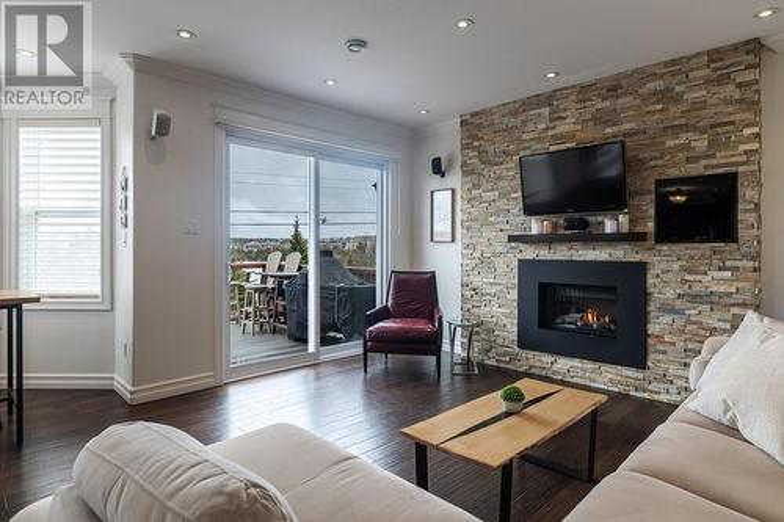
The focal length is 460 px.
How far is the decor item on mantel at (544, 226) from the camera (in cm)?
426.8
